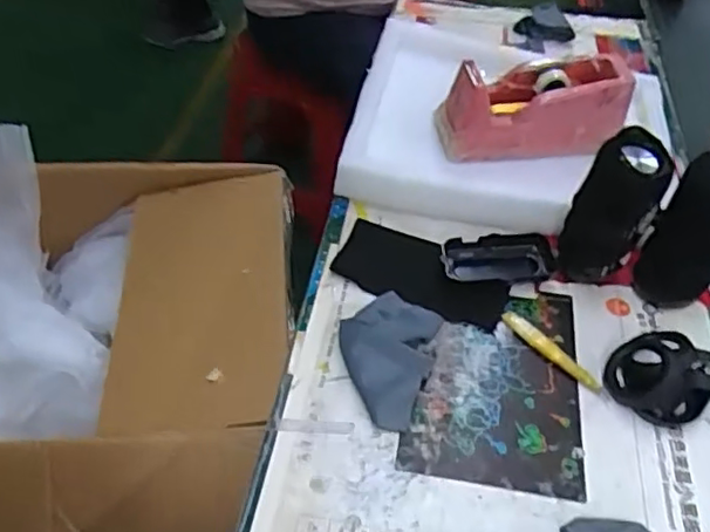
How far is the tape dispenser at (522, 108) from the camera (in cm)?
76.2
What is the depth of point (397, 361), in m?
0.578
